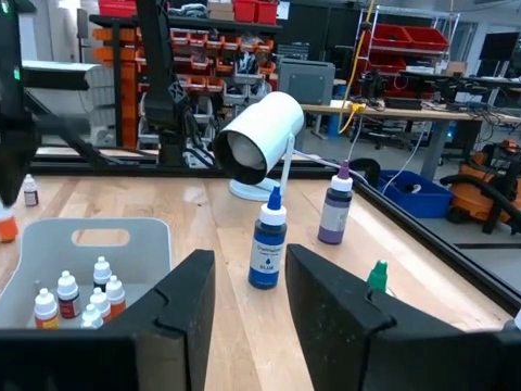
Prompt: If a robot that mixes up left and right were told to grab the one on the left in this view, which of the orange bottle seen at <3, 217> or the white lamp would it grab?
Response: The white lamp

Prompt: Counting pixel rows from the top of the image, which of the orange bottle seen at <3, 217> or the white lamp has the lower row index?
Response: The white lamp

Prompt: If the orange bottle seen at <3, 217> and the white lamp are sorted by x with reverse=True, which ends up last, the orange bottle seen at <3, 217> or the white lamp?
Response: The orange bottle

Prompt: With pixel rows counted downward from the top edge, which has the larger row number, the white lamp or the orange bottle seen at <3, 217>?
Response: The orange bottle

